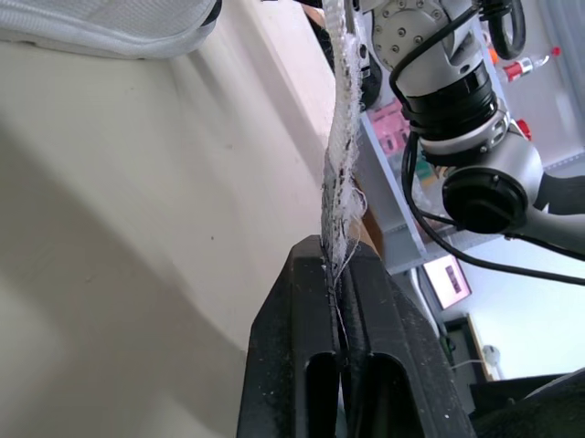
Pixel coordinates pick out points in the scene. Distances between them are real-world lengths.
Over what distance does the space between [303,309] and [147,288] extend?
0.052 meters

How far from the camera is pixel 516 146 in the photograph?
258mm

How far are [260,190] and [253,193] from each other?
0.034 feet

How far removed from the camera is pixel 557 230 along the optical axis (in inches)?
10.05

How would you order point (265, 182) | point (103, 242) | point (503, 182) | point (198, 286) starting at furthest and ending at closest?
point (503, 182), point (265, 182), point (198, 286), point (103, 242)

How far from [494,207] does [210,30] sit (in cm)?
22.5

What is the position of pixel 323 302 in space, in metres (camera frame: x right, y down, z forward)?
(0.005, 0.015, 0.067)

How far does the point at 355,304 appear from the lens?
68mm

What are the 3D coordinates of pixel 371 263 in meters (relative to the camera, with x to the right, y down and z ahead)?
(0.016, 0.009, 0.076)

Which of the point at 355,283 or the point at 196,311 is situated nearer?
the point at 355,283

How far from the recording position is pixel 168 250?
111 mm

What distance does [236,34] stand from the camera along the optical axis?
0.242m

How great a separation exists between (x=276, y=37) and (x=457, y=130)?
182 millimetres

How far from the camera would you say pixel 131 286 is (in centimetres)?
9.4

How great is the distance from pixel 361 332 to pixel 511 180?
23.8 centimetres

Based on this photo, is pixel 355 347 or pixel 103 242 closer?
pixel 355 347

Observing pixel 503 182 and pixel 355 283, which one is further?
pixel 503 182

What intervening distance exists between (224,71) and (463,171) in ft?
0.598

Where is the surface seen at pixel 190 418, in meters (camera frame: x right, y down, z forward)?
(-0.026, 0.050, 0.091)

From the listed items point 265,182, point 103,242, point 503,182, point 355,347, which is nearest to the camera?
point 355,347

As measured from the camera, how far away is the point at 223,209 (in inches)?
5.99

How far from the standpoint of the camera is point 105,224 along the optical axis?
0.311 ft

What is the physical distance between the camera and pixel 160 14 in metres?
0.129
